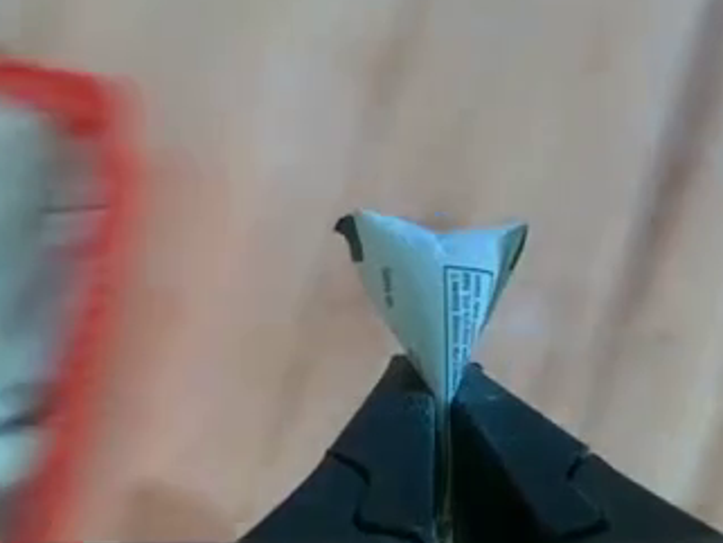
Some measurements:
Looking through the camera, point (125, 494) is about 23.3 centimeters away.
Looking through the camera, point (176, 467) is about 23.3 centimeters away.
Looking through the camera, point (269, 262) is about 23.5 centimeters away.
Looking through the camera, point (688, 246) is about 23.4 centimeters away.
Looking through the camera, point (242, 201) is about 23.6 centimeters away.
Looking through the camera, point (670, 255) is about 23.4 centimeters away.
